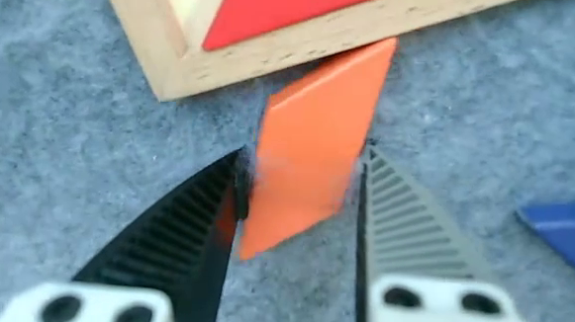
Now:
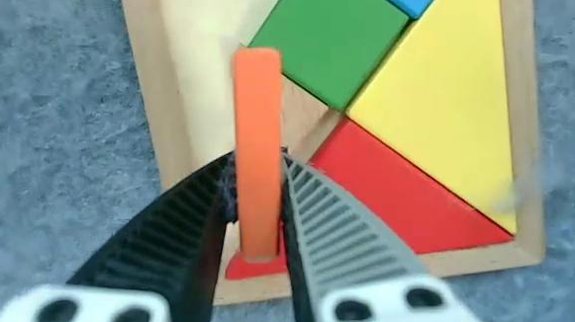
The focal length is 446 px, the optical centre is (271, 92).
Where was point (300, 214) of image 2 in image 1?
on the gripper
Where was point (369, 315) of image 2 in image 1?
on the gripper
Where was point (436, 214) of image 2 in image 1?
out of view
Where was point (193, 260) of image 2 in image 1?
on the gripper
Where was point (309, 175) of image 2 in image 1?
on the gripper
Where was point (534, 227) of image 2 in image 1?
out of view
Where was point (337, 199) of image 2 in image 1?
on the gripper
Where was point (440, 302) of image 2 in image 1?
on the gripper
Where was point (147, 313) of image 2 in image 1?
on the gripper
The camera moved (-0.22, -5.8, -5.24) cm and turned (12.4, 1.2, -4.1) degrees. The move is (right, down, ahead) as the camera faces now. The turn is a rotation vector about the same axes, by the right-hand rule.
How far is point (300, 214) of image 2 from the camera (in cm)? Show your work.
In image 1: it moves with the camera, so can't triangulate
Estimated depth ≈ 10.1 cm
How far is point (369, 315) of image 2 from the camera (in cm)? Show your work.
In image 1: it moves with the camera, so can't triangulate
Estimated depth ≈ 7.3 cm
